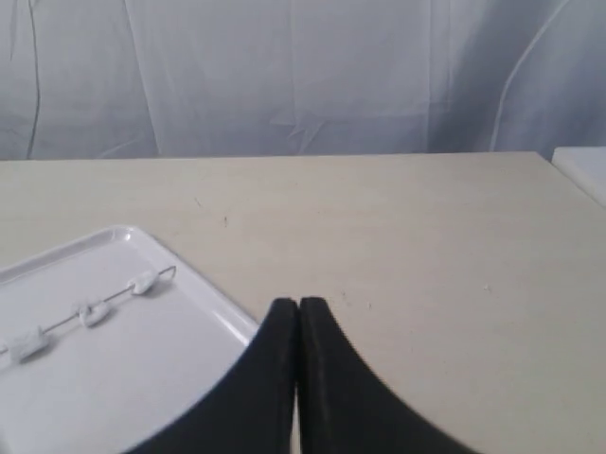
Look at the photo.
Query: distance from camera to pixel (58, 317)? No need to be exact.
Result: 16 inches
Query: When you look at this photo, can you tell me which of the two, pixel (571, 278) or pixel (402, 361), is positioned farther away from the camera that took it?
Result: pixel (571, 278)
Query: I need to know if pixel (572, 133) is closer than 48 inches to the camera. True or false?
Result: true
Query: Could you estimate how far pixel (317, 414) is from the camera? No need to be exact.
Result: 3 inches
